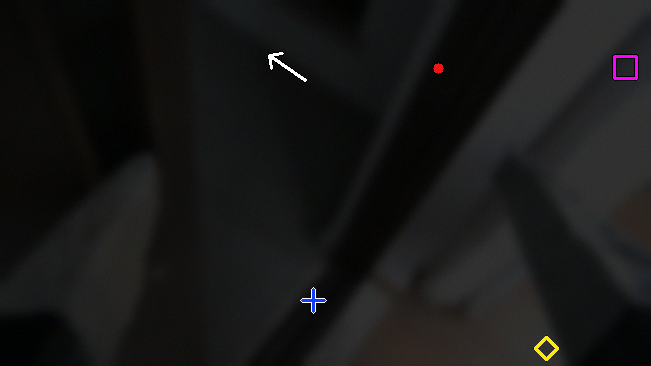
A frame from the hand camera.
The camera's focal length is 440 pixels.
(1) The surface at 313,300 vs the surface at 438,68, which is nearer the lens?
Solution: the surface at 438,68
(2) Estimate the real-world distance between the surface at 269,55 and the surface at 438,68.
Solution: 102 centimeters
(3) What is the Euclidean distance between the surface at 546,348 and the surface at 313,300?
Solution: 64 centimeters
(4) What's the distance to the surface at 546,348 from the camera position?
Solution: 121 centimeters
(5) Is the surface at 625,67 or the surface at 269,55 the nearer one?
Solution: the surface at 625,67
